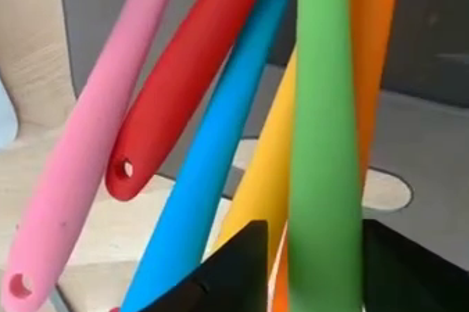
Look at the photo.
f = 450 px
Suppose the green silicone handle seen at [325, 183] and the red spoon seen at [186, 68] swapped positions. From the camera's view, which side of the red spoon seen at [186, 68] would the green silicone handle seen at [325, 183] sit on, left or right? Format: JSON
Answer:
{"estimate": "left"}
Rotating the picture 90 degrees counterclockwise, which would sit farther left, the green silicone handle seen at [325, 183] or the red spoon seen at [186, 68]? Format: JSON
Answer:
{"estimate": "the red spoon"}
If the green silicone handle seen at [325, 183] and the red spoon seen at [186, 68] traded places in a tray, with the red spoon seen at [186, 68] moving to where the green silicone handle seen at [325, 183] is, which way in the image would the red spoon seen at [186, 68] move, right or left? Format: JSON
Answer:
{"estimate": "right"}
